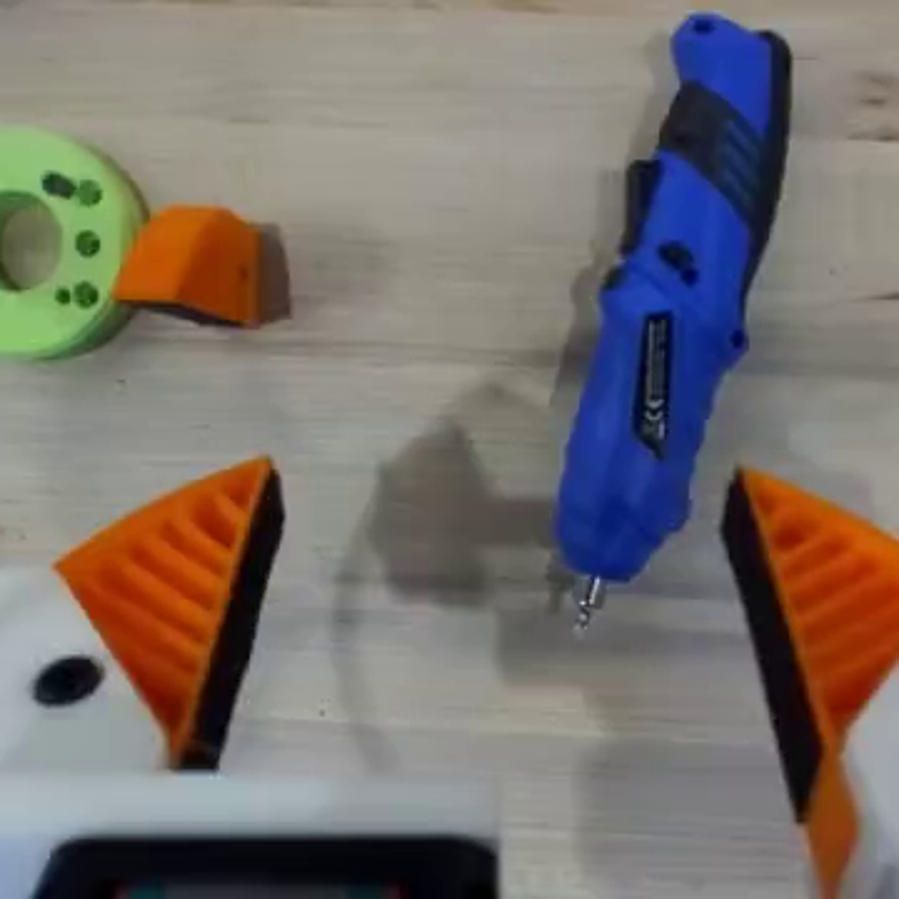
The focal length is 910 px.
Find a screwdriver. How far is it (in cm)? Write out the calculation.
Location: (675, 320)
Edge pixels: (599, 307), (745, 341)
Span in pixels = √((745 − 599)² + (341 − 307)²) = 150 px
Physical span ≈ 5.4 cm
Depth = focal length × physical span / span in pixels = 910 × 5.4 / 150 = 32.8 cm
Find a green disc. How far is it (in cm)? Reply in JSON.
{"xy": [23, 238], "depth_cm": 36.3}
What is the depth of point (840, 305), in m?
0.353
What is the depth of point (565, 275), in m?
0.357
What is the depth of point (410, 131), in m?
0.358
